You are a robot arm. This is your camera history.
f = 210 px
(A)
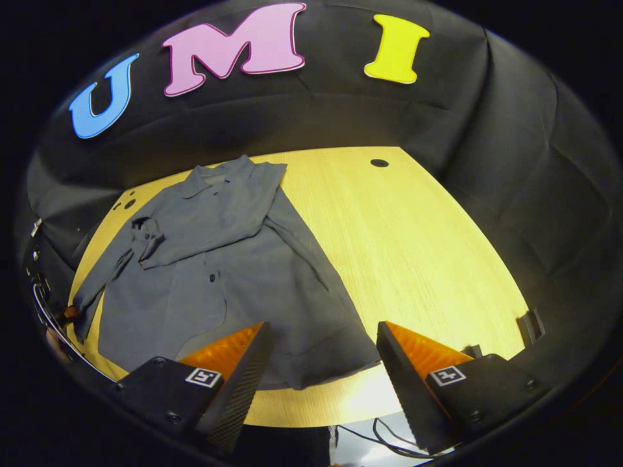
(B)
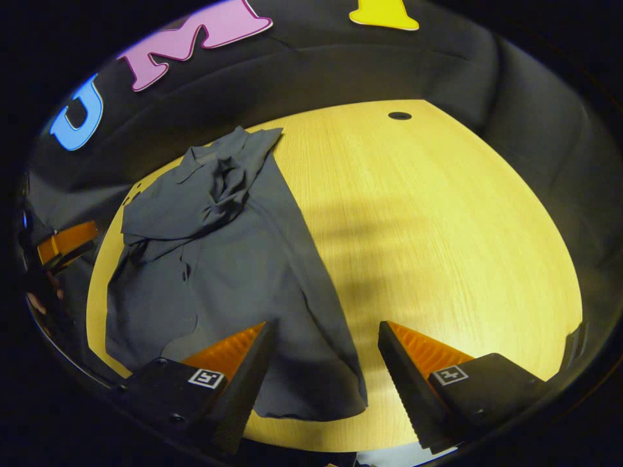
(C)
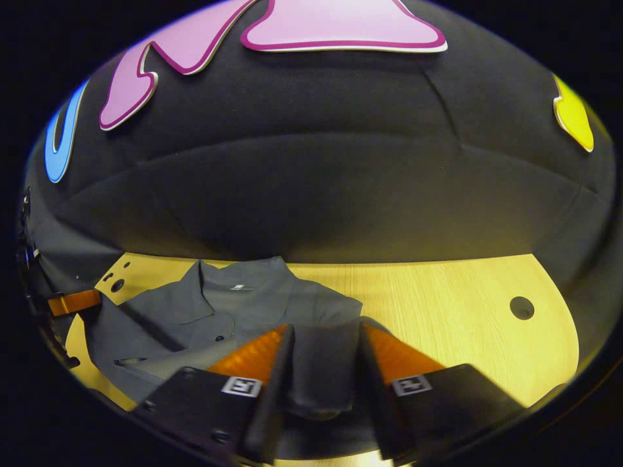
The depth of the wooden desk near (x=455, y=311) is 21.0cm.
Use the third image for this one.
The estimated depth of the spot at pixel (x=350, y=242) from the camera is 26.5cm.
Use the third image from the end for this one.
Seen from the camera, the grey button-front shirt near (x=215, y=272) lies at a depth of 30.8cm.
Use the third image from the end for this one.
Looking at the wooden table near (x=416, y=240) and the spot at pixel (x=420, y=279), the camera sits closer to the spot at pixel (x=420, y=279).
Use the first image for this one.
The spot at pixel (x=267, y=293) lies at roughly 28.5cm from the camera.
